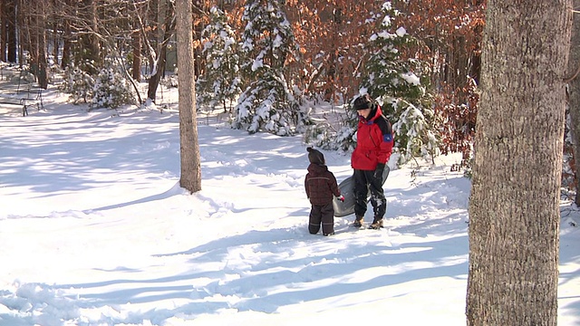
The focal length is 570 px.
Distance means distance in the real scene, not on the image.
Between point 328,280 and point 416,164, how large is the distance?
795cm

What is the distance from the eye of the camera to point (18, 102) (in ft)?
78.3

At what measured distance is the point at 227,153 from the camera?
15047 millimetres

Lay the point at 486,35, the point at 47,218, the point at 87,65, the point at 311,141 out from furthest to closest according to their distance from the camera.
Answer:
the point at 87,65, the point at 311,141, the point at 47,218, the point at 486,35

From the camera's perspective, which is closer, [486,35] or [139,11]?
[486,35]

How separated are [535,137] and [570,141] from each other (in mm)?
6933

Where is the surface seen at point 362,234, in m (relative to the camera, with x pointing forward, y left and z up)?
(7.84, -1.00, -0.99)

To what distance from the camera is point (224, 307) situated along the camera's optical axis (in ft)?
17.1

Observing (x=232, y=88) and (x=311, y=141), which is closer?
(x=311, y=141)

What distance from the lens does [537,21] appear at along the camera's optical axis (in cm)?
291

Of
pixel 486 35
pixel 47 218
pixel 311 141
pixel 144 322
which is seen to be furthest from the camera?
pixel 311 141

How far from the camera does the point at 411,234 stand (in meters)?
8.04

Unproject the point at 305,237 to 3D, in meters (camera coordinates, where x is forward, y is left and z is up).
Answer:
(7.92, -0.22, -1.03)

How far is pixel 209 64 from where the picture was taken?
19719 mm

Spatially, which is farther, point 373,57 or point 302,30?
point 302,30

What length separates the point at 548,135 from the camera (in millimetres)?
2975

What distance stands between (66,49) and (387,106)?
25.3 metres

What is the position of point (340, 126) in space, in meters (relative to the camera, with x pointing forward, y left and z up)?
(17.45, -1.53, 1.12)

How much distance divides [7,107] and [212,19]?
9.69 meters

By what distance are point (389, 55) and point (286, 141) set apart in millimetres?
4146

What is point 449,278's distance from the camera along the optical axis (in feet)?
19.2

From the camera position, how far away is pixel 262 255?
692cm

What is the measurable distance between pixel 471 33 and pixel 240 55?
8343 millimetres
